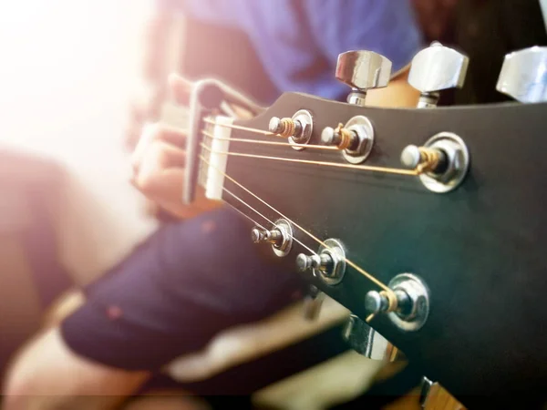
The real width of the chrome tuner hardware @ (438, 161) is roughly 0.7 in.
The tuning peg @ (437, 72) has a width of 0.7 in.
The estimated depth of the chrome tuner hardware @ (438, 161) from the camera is 7.3 in.
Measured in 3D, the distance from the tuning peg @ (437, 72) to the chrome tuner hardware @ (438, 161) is 1.3 in.
